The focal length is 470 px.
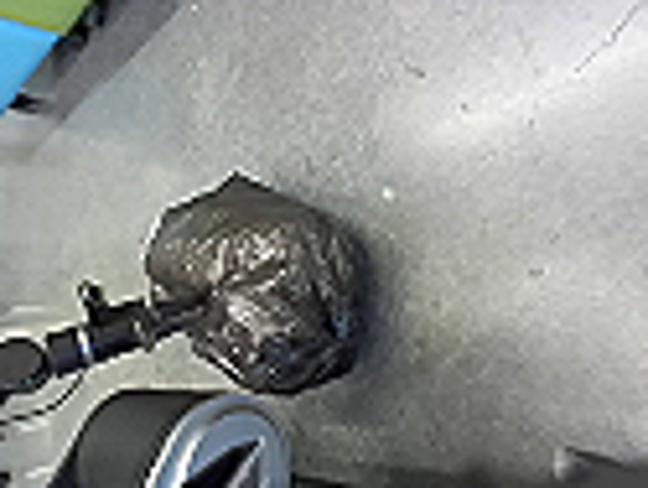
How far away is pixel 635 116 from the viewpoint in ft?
1.560

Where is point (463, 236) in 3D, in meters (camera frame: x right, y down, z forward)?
(0.181, -0.010, 0.598)

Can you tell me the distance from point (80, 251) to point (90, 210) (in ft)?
0.450

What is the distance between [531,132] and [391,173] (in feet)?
0.650

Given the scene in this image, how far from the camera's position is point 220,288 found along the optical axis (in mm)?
606

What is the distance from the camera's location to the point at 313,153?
2.542ft

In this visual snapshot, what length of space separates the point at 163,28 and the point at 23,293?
1.166 meters

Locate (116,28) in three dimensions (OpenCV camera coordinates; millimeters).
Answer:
(-556, -581, 1286)

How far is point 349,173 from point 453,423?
0.385 metres

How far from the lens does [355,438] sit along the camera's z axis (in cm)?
70.8

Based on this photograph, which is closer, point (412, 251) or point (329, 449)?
point (412, 251)

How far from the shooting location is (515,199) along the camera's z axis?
1.823ft

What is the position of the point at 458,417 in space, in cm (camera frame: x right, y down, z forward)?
(17.4, 22.4, 59.6)

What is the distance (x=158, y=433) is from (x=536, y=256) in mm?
436

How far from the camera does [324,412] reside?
2.464 ft

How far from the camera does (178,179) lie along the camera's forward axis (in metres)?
1.056

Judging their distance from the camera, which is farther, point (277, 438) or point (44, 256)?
point (44, 256)

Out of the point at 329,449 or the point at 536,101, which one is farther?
the point at 329,449

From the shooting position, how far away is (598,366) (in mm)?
491

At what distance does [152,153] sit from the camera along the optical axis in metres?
1.138

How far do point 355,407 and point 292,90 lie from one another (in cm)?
53.3

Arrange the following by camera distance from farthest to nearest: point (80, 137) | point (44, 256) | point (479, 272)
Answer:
point (44, 256) → point (80, 137) → point (479, 272)

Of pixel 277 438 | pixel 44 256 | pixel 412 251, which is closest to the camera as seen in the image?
pixel 277 438
